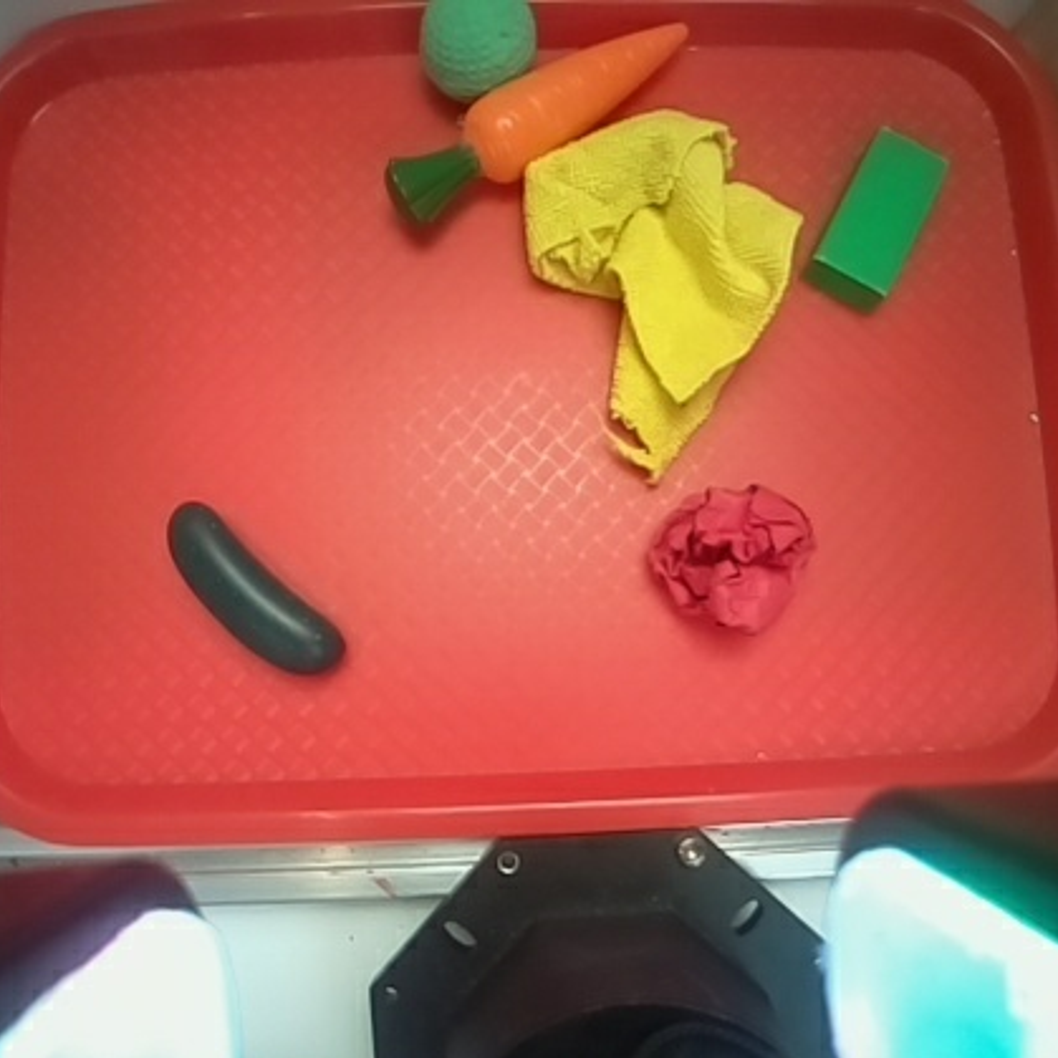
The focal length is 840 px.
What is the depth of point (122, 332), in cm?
29.1
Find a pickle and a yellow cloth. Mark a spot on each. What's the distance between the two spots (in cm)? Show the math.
Pickle: pixel (253, 587), depth ≈ 26.2 cm
Yellow cloth: pixel (670, 251), depth ≈ 27.5 cm
Difference in the image plane ≈ 17.5 cm
Depth difference = 27.5 − 26.2 = 1.3 cm
Distance = √(difference in the image plane² + depth difference²) = √(17.5² + 1.3²) = 17.5 cm
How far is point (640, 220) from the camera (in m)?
0.276
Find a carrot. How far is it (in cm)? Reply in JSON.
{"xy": [541, 117], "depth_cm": 27.2}
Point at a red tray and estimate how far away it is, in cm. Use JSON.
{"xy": [529, 733], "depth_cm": 28.3}
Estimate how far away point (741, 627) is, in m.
0.266
